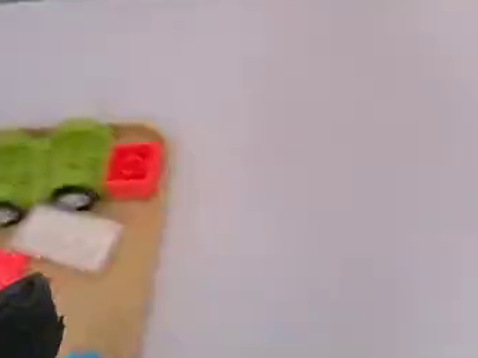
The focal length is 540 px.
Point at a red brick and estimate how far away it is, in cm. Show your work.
Pixel: (136, 169)
Opposite edges: (107, 169), (163, 169)
Size in pixels = 163 − 107 = 56 px
Physical size ≈ 3.7 cm
Distance = focal length × physical size ÷ size in pixels = 540 × 3.7 ÷ 56 = 35.7 cm
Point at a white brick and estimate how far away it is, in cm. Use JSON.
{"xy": [66, 240], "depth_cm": 33.9}
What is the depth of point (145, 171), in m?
0.364
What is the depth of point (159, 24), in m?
0.490
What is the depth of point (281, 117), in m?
0.410
